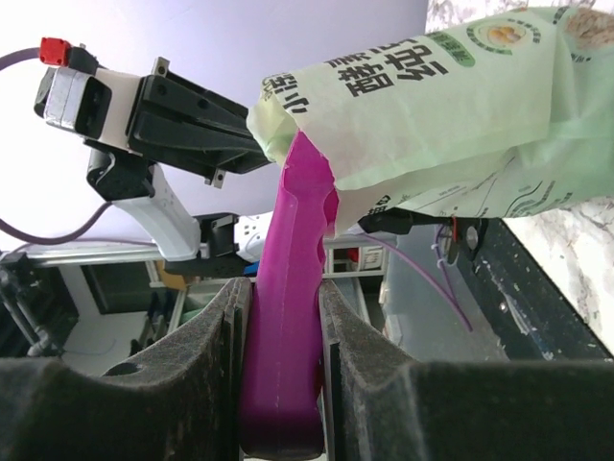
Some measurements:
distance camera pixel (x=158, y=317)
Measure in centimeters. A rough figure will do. 288cm
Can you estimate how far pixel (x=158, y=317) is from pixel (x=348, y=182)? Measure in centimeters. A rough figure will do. 295cm
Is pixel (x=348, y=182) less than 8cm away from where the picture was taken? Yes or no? no
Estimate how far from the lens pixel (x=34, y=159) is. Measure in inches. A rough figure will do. 33in
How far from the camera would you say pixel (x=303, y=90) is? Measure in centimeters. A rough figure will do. 21cm
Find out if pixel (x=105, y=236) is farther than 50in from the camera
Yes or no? no
